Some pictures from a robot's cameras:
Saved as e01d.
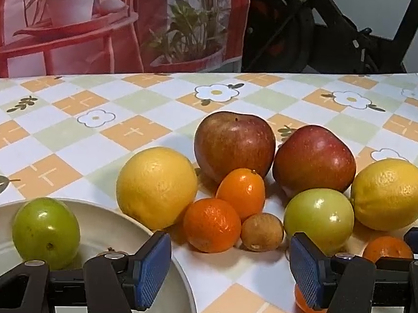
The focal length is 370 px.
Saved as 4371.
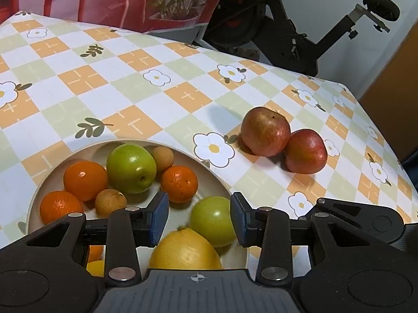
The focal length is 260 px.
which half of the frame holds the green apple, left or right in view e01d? Right
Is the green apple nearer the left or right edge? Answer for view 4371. Left
